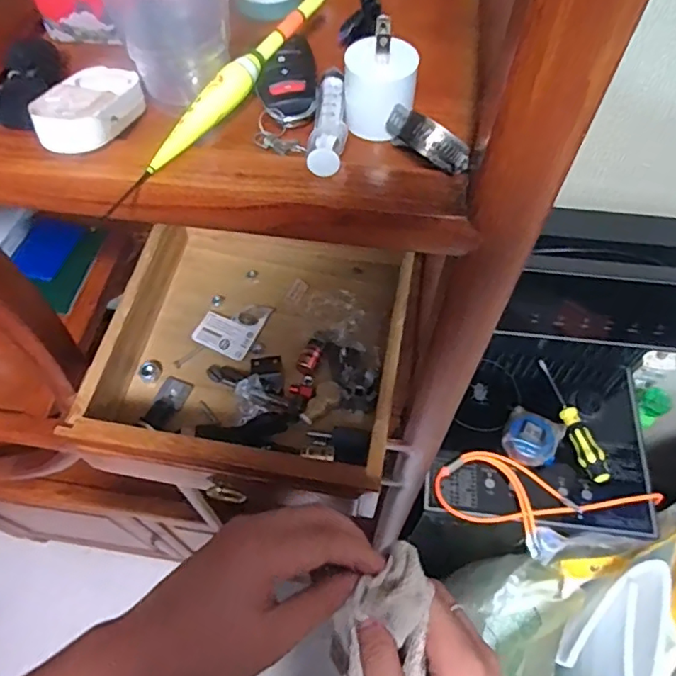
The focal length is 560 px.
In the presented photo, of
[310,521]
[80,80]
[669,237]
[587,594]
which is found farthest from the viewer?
[587,594]

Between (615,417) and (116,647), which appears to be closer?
(116,647)

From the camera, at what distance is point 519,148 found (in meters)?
0.21

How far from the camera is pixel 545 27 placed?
0.17m

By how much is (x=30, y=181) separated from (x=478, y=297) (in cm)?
22.8

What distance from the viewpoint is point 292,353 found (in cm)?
49.9

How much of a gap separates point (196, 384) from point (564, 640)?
23.29 inches

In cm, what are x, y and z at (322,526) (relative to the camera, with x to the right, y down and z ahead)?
(-0.9, 10.8, 31.9)

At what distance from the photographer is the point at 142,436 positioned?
0.40 metres

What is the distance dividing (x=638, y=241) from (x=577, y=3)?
0.59 m

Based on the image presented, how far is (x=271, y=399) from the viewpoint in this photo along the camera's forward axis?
465 millimetres

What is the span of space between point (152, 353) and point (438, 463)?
48.4cm

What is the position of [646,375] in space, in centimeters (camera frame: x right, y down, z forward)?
(52.1, 6.4, 93.9)

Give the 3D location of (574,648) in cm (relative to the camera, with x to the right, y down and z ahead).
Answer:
(29.7, 39.0, 69.7)

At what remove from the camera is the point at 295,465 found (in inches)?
15.42

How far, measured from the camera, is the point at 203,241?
1.845 feet

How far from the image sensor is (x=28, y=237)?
2.587 feet

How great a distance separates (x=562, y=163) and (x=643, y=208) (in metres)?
0.57

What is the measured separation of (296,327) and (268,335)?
2.7cm

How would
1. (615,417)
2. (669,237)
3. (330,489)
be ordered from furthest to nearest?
1. (615,417)
2. (669,237)
3. (330,489)

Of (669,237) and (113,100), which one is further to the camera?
(669,237)

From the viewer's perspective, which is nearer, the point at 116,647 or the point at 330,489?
the point at 116,647

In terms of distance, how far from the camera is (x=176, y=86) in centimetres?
29.4
